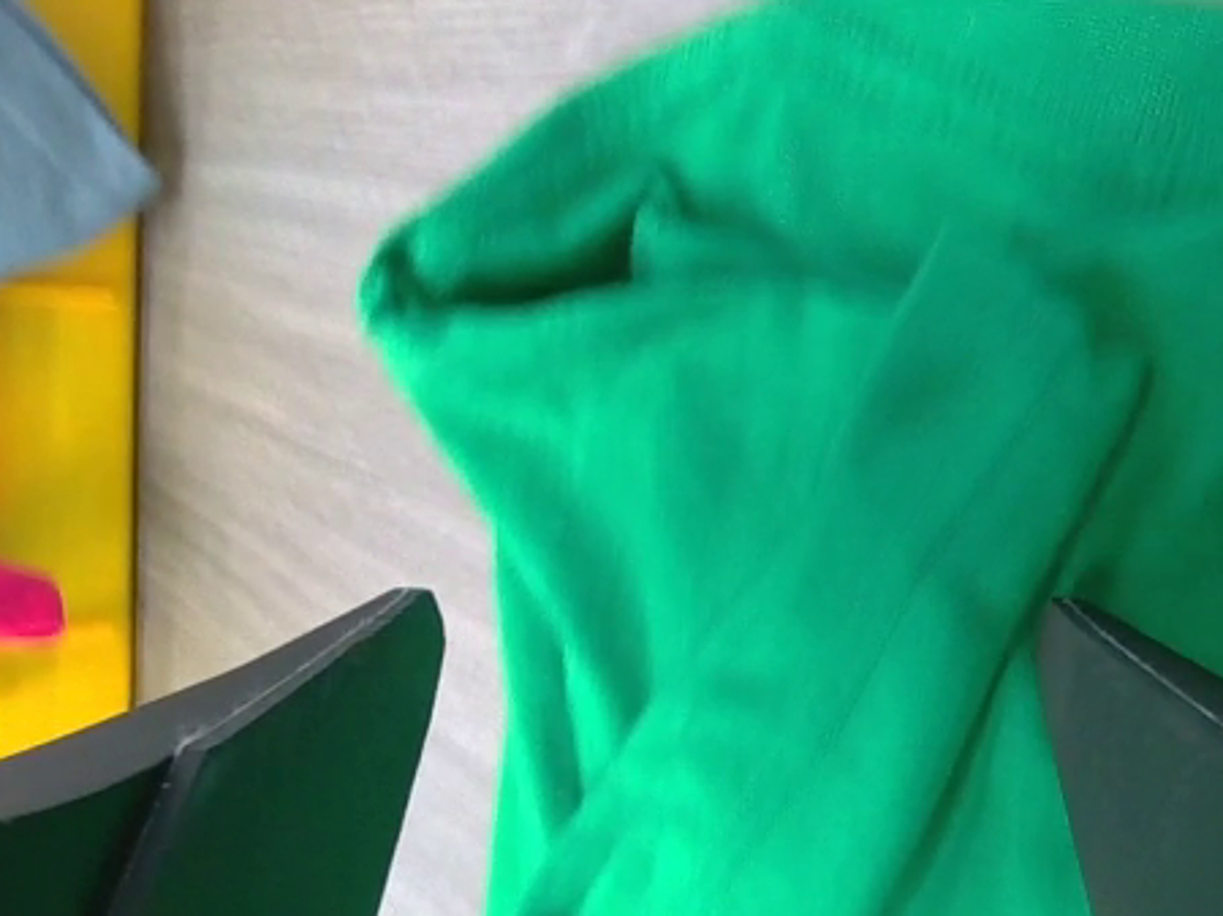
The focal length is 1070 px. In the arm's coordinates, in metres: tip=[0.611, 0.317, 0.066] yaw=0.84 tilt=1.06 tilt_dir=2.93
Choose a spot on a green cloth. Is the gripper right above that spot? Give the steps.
Green cloth: at (968, 286)
Going straight down, the gripper lands at: (816, 598)
Offset right in the image ≈ 0.024 m
Offset up in the image ≈ 0.046 m
Image right, in the arm's axes = (cos(yaw), sin(yaw)) = (cos(0.84), sin(0.84)) = (0.667, 0.745)
Image up, in the arm's axes = (-sin(yaw), cos(yaw)) = (-0.745, 0.667)
Move = offset right × image right + offset up × image up = 0.024 × (0.667, 0.745) + 0.046 × (-0.745, 0.667) = (-0.018, 0.049) m
Goal = tip + move = (0.611, 0.317) + (-0.018, 0.049) = (0.593, 0.366) m
Length of the move = √((-0.018)² + 0.049²) = 0.052 m
Lined up (within 0.02 m)? 0.052 ≥ 0.02, so no
